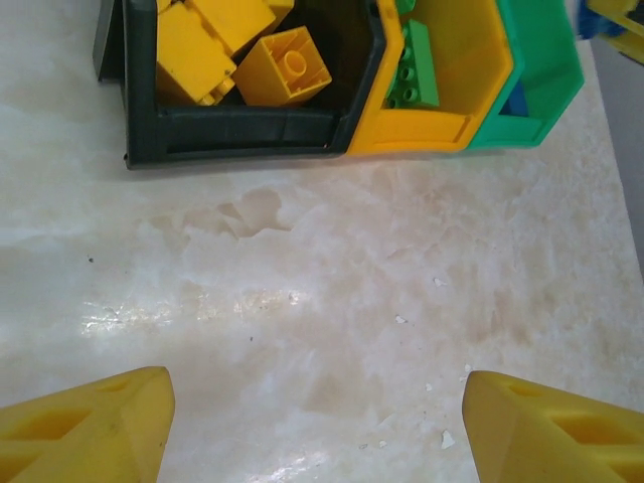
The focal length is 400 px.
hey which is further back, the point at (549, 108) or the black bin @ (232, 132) the point at (549, 108)
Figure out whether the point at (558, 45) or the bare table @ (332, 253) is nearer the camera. the bare table @ (332, 253)
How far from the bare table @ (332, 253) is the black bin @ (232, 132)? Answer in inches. 4.1 in
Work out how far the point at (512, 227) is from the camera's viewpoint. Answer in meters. 0.383 m
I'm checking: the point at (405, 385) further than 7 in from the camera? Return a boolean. true
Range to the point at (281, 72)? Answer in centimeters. 20.3 cm
